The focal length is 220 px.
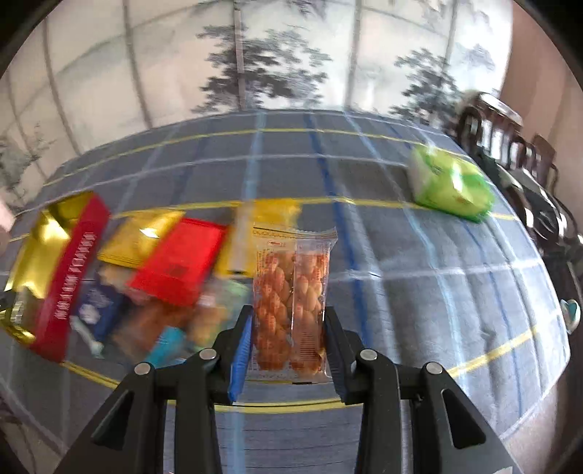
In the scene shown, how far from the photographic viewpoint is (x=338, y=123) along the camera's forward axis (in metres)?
0.424

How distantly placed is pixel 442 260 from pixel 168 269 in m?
0.286

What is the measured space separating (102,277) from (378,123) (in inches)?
24.12

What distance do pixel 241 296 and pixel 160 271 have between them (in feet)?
0.241

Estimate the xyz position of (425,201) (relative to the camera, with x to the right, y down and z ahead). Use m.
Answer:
(0.191, -0.070, 0.262)

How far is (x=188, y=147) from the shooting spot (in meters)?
0.362

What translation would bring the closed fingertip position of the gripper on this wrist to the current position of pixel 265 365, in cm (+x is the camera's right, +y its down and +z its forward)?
(-1.2, 1.8, -3.1)

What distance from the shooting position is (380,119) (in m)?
0.470

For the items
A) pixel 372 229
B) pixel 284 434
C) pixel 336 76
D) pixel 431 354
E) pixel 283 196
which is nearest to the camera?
pixel 284 434

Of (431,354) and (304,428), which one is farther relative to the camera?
(431,354)

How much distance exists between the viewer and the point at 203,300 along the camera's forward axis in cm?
16.9

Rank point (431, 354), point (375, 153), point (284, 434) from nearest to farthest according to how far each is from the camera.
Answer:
point (284, 434)
point (431, 354)
point (375, 153)

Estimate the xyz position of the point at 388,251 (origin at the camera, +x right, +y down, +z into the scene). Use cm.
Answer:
(10.8, -0.1, 22.3)

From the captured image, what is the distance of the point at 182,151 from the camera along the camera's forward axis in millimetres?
355

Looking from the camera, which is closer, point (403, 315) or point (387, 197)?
point (403, 315)

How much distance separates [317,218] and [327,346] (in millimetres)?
174

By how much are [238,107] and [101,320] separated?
0.969 meters

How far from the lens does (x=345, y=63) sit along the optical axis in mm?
704

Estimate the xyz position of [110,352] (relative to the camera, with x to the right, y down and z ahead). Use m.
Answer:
(-0.173, 0.098, 0.151)

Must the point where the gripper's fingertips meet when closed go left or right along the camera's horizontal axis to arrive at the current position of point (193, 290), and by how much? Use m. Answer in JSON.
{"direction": "left", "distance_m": 0.076}

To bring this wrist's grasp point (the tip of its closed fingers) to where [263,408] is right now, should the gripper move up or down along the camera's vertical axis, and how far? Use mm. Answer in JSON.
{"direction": "down", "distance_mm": 81}

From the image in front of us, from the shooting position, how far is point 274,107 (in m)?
0.849

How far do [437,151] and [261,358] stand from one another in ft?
1.113

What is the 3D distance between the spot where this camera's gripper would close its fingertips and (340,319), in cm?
7.2

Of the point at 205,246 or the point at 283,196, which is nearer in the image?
the point at 205,246

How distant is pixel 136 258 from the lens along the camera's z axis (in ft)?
0.608

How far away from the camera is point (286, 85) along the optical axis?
77.0 cm
